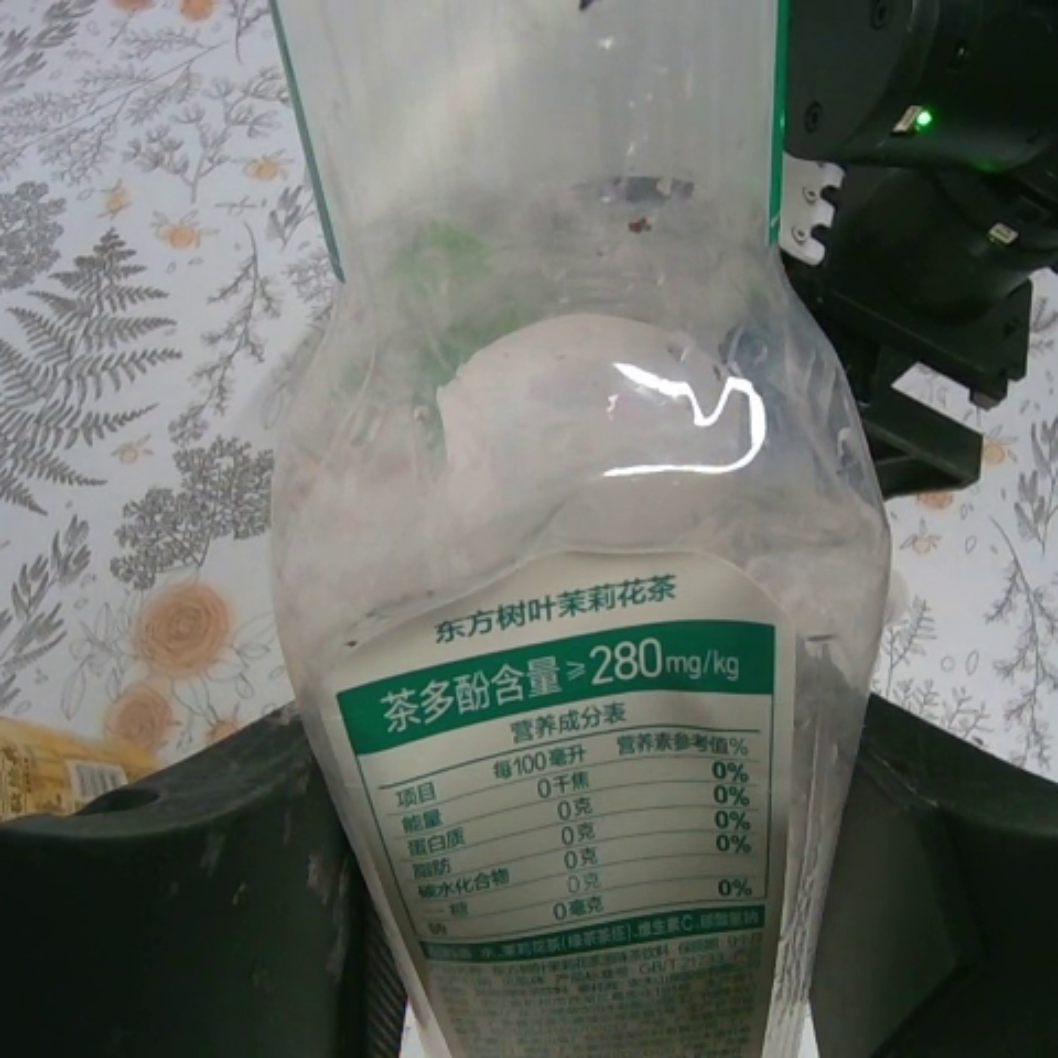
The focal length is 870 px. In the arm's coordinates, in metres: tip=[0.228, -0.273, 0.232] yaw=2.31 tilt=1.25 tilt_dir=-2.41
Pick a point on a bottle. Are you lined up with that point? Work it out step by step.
Bottle: pixel (583, 530)
Spot straight below the gripper: (602, 639)
Error right in the picture ~ -0.003 m
Error up in the picture ~ -0.012 m (as if seen from straight overhead; perspective puts the point's pixel above the landing spot)
Picture right, in the arm's axes = (cos(yaw), sin(yaw)) = (cos(2.31), sin(2.31)) = (-0.674, 0.739)
Picture up, in the arm's axes = (-sin(yaw), cos(yaw)) = (-0.739, -0.674)
Move = error right * picture right + error up * picture up = -0.003 * (-0.674, 0.739) + (-0.012) * (-0.739, -0.674) = (0.011, 0.006) m
Goal = tip + move = (0.228, -0.273) + (0.011, 0.006) = (0.239, -0.267) m
Distance to move = sqrt(0.011**2 + 0.006**2) = 0.013 m
Lined up (within 0.02 m)? 0.013 < 0.02, so yes
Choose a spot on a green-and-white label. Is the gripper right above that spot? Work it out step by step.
Green-and-white label: pixel (567, 739)
Spot straight below the gripper: (602, 639)
Error right in the picture ~ -0.004 m
Error up in the picture ~ -0.027 m
Picture right, in the arm's axes = (cos(yaw), sin(yaw)) = (cos(2.31), sin(2.31)) = (-0.674, 0.739)
Picture up, in the arm's axes = (-sin(yaw), cos(yaw)) = (-0.739, -0.674)
Move = error right * picture right + error up * picture up = -0.004 * (-0.674, 0.739) + (-0.027) * (-0.739, -0.674) = (0.023, 0.015) m
Goal = tip + move = (0.228, -0.273) + (0.023, 0.015) = (0.251, -0.258) m
Distance to move = sqrt(0.023**2 + 0.015**2) = 0.027 m
Lined up (within 0.02 m)? 0.027 >= 0.02, so no
